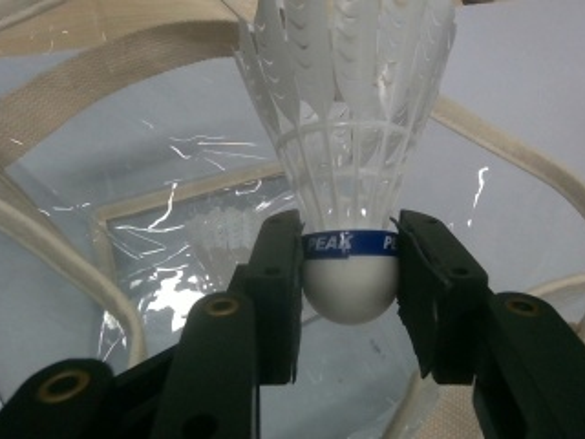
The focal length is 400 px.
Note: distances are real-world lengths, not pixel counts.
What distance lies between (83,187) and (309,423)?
234 millimetres

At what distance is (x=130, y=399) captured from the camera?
6.6cm

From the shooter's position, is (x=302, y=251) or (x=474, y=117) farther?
(x=474, y=117)

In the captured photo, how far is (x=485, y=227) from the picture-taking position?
35.1 cm

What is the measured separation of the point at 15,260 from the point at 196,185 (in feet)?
0.428

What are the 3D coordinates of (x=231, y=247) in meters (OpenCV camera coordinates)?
(-0.046, 0.021, 0.301)

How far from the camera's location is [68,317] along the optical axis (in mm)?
273

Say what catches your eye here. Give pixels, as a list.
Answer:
- shuttlecock (348,156)

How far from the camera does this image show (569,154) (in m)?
0.398

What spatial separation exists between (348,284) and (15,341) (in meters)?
0.265

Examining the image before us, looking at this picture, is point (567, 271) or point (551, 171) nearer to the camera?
point (551, 171)

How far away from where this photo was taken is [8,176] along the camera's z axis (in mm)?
201

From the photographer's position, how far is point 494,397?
0.224 ft

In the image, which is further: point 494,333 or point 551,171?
point 551,171

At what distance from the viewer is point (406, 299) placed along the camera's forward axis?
0.092m

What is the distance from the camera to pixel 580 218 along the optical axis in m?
0.375

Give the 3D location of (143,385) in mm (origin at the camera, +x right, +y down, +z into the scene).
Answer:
(-25, 28, 67)
